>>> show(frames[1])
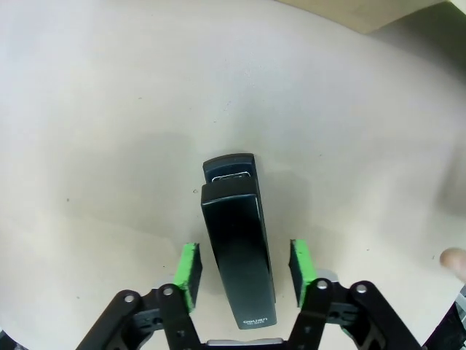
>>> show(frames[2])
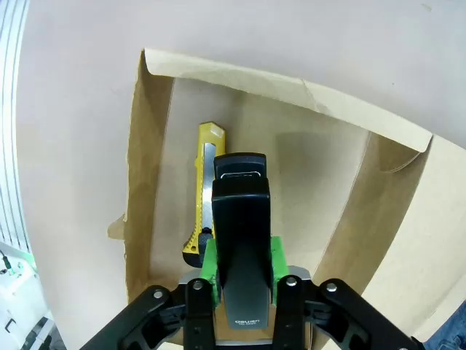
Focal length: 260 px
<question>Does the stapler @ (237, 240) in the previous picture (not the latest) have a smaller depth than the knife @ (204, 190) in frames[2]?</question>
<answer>yes</answer>
